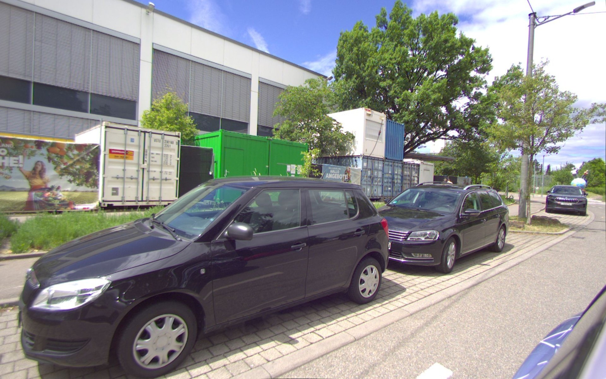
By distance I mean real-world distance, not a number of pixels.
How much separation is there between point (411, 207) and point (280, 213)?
348 centimetres

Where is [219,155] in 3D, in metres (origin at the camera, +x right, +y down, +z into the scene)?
(-3.20, -1.18, 12.61)

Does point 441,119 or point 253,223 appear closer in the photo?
point 253,223

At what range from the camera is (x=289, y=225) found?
4.79 m

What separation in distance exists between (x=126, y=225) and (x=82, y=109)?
17939mm

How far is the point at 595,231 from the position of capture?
10779 millimetres

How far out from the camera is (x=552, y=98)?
10971mm

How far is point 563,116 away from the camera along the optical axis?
10334 mm

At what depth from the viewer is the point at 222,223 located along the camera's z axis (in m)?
4.21

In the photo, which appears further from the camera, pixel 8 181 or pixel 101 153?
pixel 101 153

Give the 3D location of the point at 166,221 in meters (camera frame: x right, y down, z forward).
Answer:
(-1.24, 0.32, 2.92)

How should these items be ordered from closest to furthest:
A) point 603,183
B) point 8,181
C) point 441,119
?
point 8,181 → point 441,119 → point 603,183

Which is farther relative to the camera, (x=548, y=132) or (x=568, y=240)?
(x=548, y=132)

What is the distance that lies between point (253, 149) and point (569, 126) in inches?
469

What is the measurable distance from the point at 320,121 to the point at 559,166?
74.0m

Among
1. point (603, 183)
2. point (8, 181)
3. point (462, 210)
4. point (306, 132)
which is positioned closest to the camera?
point (462, 210)

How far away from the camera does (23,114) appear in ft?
50.7

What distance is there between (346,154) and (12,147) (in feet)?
53.0

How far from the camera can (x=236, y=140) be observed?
13.1 meters

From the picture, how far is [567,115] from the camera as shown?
1038cm

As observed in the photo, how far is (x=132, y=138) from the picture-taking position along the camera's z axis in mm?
10441

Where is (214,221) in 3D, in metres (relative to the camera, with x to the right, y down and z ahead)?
(-1.10, 0.44, 4.08)

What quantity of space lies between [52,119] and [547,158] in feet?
159
